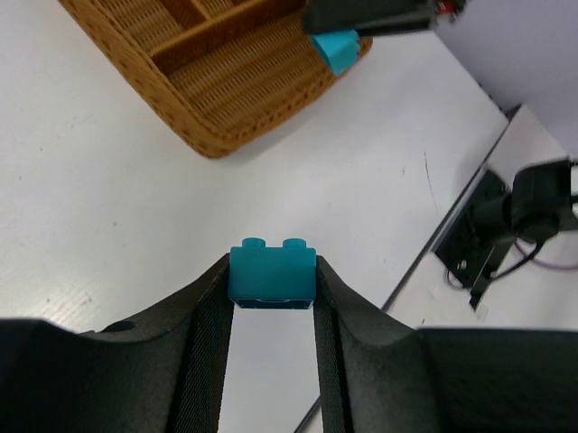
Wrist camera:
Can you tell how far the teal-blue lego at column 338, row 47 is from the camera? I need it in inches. It's about 8.9 in away.
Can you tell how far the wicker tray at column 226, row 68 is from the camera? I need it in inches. It's about 17.0 in away.
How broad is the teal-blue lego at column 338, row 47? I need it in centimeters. I'd say 2.6 cm.
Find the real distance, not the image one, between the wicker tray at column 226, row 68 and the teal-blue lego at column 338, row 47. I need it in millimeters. roughly 243 mm
